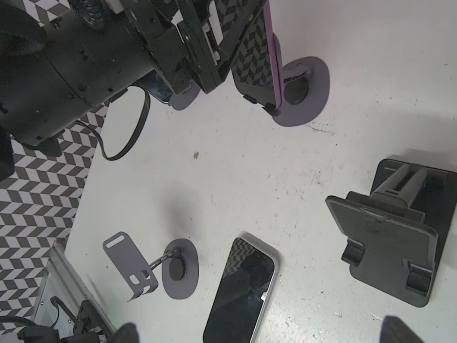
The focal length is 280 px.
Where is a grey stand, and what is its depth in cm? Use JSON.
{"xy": [178, 260], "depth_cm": 42.8}
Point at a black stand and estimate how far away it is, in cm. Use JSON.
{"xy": [393, 222], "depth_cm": 17.0}
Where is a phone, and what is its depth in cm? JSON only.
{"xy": [250, 271], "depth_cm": 35.2}
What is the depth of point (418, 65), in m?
0.285
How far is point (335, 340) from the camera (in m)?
0.292
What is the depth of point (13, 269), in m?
0.663
